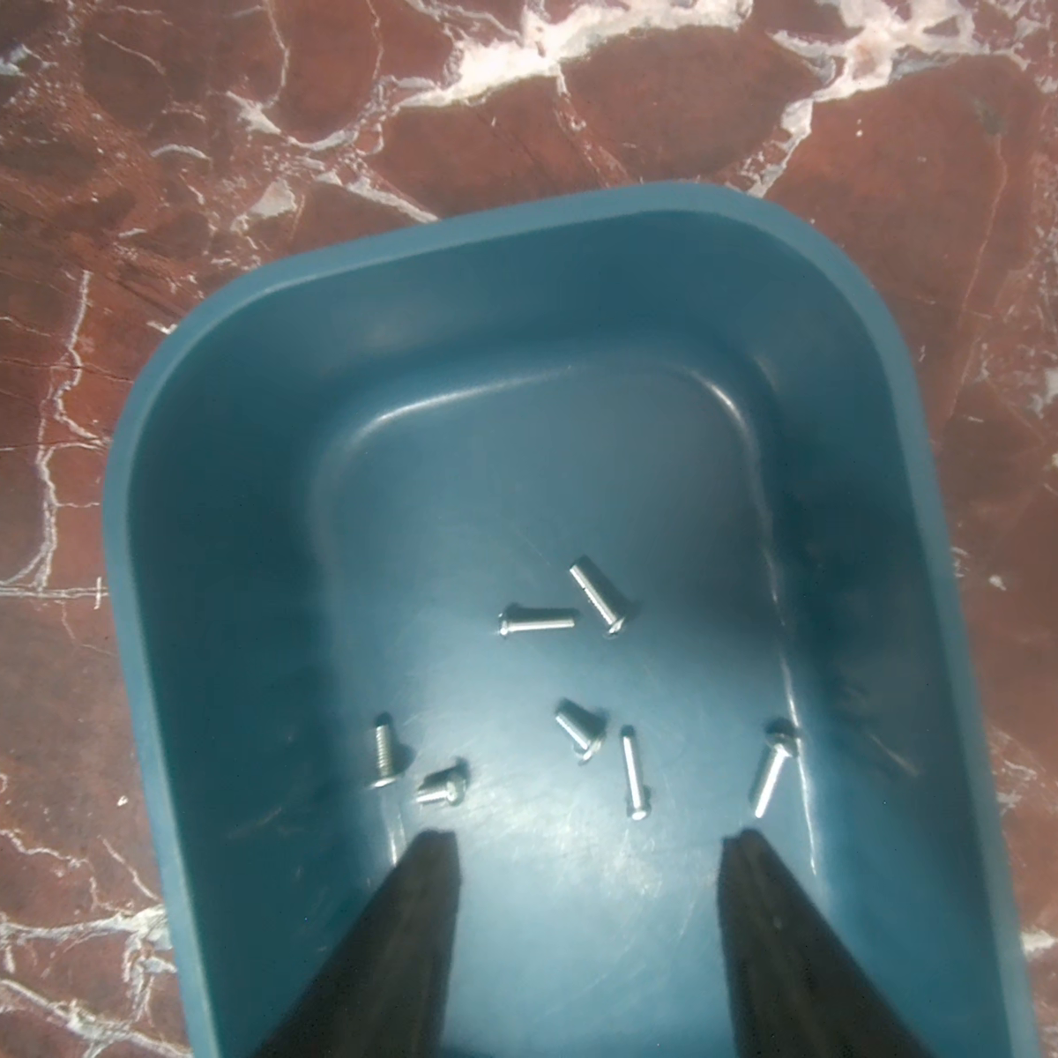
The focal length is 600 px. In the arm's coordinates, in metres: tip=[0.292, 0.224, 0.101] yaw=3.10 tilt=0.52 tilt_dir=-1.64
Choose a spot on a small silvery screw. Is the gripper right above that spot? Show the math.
Small silvery screw: pixel (627, 733)
Spot straight below the gripper: (586, 715)
Error right in the picture: about 0.012 m
Error up in the picture: about -0.004 m
Picture right, in the arm's axes = (cos(yaw), sin(yaw)) = (cos(3.10), sin(3.10)) = (-0.999, 0.042)
Picture up, in the arm's axes = (-sin(yaw), cos(yaw)) = (-0.042, -0.999)
Move = error right * picture right + error up * picture up = 0.012 * (-0.999, 0.042) + (-0.004) * (-0.042, -0.999) = (-0.012, 0.005) m
Goal = tip + move = (0.292, 0.224) + (-0.012, 0.005) = (0.280, 0.229) m
Length of the move = sqrt((-0.012)^2 + 0.005^2) = 0.013 m
Lined up (within 0.02 m)? 0.013 < 0.02, so yes
